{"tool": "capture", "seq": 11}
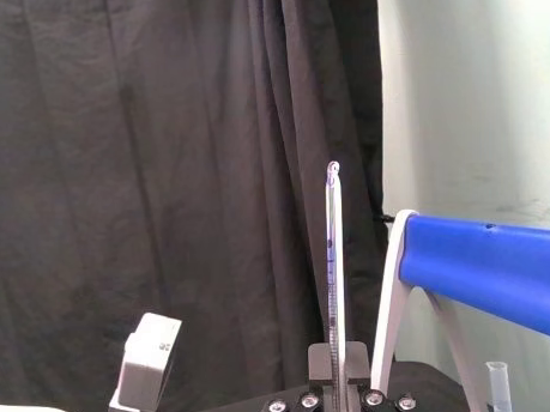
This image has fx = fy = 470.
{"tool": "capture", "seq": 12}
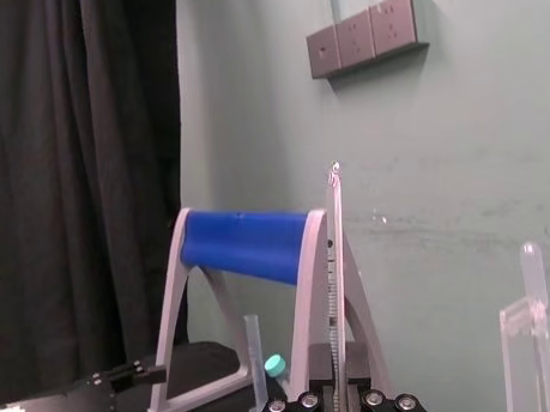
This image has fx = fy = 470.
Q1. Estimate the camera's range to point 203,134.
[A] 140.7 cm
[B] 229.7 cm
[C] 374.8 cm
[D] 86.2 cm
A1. A

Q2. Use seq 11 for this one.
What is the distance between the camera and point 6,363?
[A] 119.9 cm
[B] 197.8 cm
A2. A

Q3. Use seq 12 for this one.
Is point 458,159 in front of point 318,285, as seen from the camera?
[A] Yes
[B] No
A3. B

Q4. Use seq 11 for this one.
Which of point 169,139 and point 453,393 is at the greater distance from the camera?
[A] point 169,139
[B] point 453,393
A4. A

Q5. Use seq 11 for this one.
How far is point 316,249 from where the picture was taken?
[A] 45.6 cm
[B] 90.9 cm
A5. B

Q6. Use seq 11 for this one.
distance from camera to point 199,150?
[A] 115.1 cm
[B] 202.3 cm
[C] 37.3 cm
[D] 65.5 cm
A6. A

